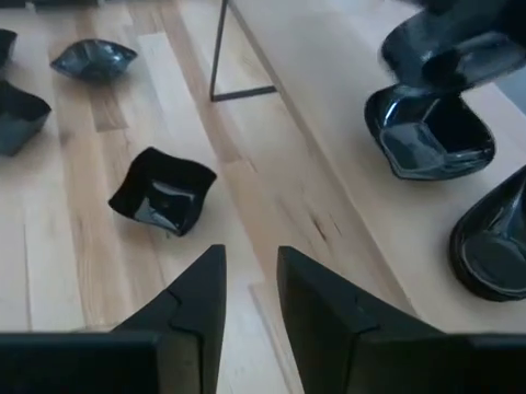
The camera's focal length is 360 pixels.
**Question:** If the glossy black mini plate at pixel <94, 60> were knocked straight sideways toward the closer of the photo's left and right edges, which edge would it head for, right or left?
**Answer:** Left.

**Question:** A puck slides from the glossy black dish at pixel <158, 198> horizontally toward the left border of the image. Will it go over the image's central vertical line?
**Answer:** No.

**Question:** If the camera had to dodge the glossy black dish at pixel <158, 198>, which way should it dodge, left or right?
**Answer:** Right.

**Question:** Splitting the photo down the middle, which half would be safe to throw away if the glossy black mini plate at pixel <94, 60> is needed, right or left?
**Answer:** Right.

